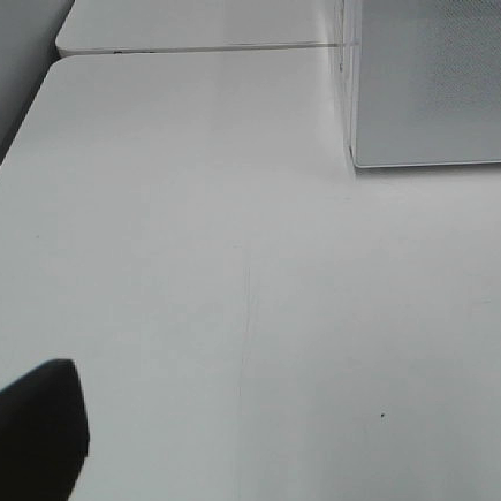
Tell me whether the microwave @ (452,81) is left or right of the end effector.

right

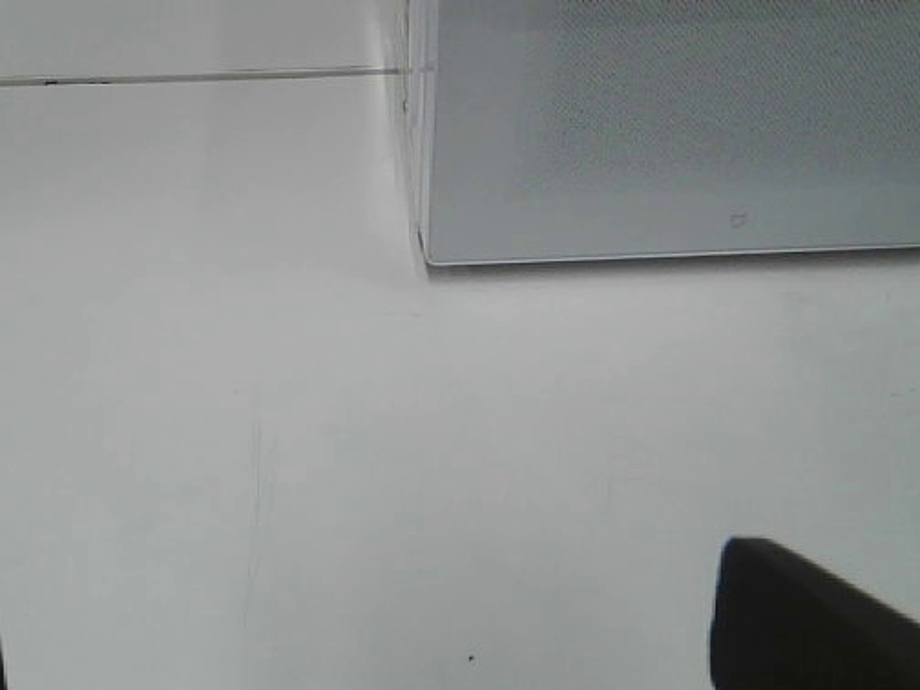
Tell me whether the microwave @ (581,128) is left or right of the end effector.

right

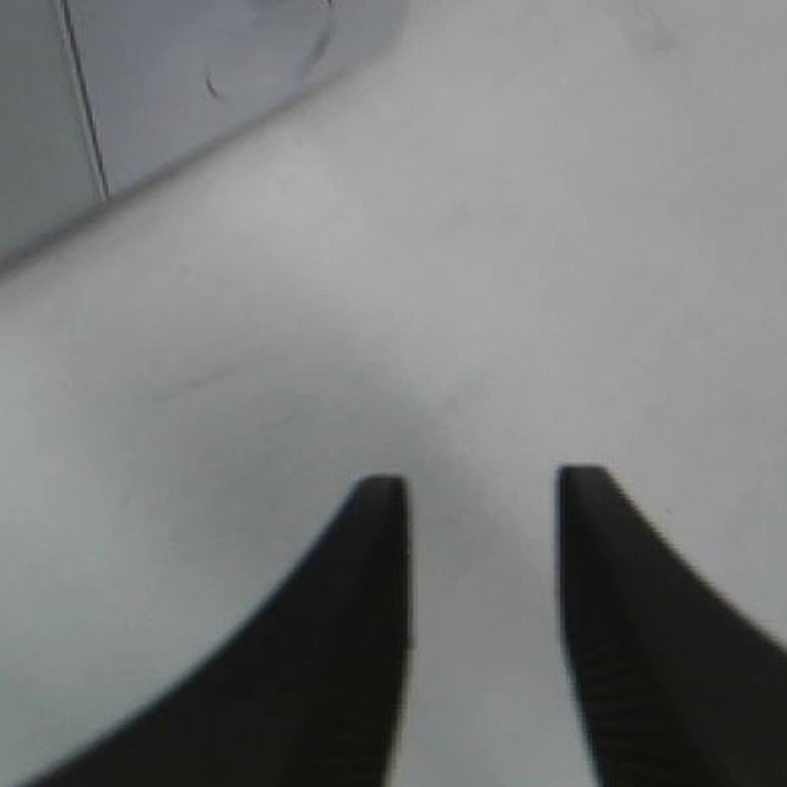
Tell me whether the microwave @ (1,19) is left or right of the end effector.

left

